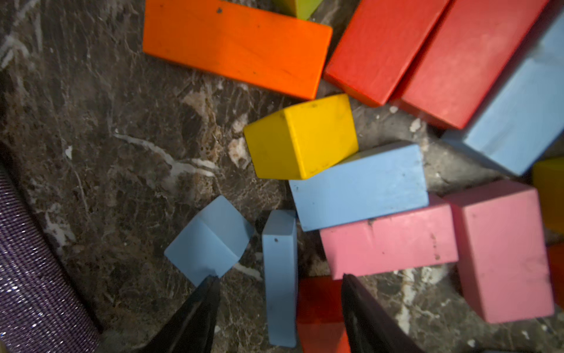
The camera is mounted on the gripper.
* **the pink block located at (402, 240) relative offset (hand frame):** right by 6.0 cm; up by 1.7 cm; forward by 0.8 cm
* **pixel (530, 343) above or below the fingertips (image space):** below
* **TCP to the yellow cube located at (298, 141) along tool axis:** 1.5 cm
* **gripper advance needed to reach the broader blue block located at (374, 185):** 1.7 cm
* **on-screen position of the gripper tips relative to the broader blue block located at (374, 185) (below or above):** below
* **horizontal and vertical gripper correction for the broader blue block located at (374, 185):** right by 4.6 cm; up by 4.1 cm
